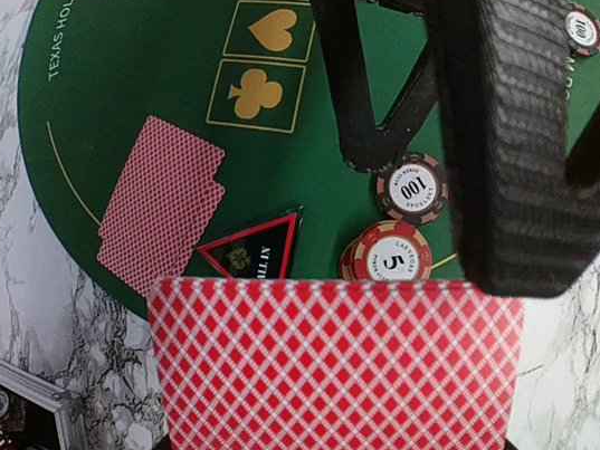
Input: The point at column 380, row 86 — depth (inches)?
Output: 8.1 in
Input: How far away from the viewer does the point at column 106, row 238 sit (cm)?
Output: 23.3 cm
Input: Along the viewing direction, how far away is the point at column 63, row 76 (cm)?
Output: 24.3 cm
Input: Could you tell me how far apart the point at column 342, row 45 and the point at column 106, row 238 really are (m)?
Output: 0.202 m
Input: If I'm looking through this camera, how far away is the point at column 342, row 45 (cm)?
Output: 10.6 cm
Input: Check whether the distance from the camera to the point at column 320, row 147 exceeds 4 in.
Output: yes
